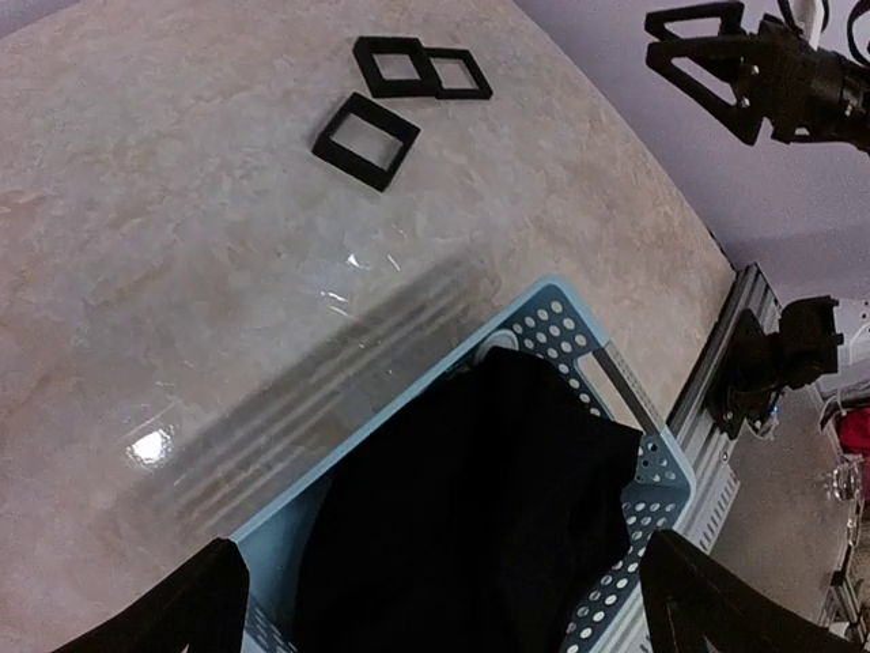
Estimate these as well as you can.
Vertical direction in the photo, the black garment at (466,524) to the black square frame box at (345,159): up.
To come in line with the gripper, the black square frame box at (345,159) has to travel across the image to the right.
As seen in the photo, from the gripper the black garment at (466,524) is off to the right.
